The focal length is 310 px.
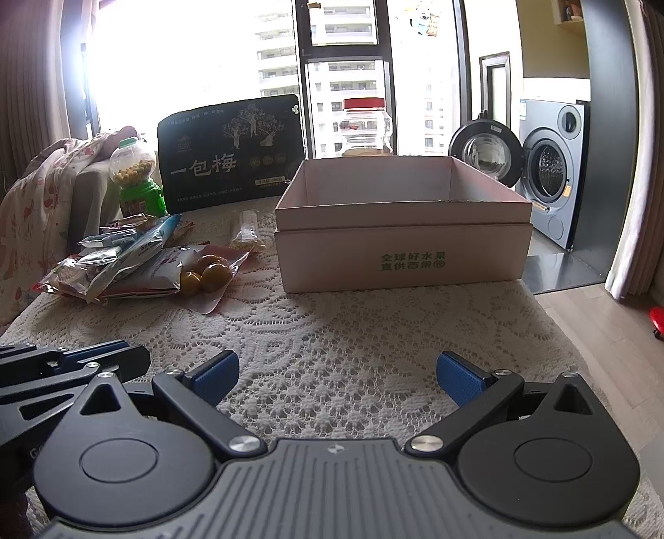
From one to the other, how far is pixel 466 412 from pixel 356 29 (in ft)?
8.820

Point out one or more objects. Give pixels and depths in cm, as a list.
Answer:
- big black plum bag (230,154): 43.6 cm
- washing machine (552,166): 136.1 cm
- green candy dispenser (135,178): 40.6 cm
- red lid (364,103): 39.2 cm

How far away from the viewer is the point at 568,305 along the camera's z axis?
38.34 inches

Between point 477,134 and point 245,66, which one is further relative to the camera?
point 245,66

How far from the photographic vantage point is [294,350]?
18.5 centimetres

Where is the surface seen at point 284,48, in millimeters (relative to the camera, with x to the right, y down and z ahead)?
(-406, -1872, 1958)

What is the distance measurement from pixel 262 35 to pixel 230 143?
7.651 feet

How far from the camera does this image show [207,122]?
41.3 cm

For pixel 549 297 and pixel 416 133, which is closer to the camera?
pixel 549 297

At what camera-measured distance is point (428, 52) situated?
1988mm

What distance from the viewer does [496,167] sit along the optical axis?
5.758 ft

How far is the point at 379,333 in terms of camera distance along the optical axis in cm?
19.4

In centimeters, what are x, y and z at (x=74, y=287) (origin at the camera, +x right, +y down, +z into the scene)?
(-26.4, 0.6, 23.2)

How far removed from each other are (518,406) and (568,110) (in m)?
1.765

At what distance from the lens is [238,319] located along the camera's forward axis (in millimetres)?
218

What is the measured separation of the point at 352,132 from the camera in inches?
16.34

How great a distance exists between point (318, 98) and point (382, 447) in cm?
263.3

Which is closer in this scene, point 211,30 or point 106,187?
point 106,187
